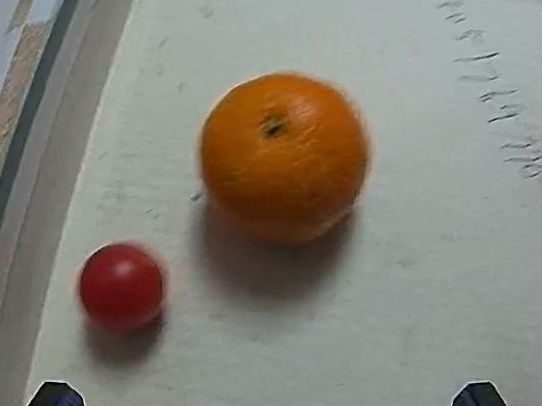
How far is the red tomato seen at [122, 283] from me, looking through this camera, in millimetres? The red tomato seen at [122, 283] sits about 135 millimetres away.
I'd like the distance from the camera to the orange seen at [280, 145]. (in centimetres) The depth is 12.6 centimetres.
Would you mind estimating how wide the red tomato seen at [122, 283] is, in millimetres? Around 20 millimetres across.
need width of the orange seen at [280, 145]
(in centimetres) Looks like 3.6 centimetres.
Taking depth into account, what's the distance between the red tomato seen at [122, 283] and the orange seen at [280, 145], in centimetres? approx 4.6 centimetres
